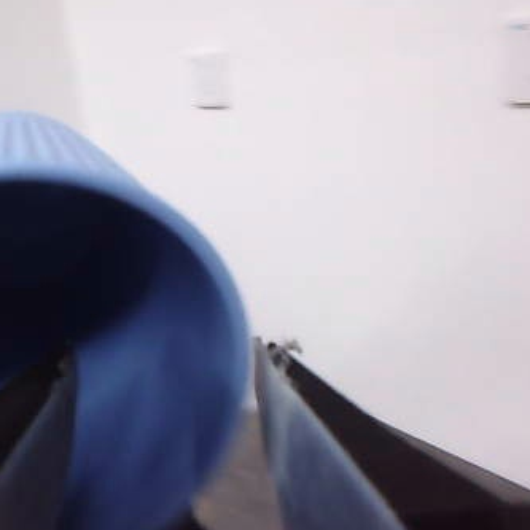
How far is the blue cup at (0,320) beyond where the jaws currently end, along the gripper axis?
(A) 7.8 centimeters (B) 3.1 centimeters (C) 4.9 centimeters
C
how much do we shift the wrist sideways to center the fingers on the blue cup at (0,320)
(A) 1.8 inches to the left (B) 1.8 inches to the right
A
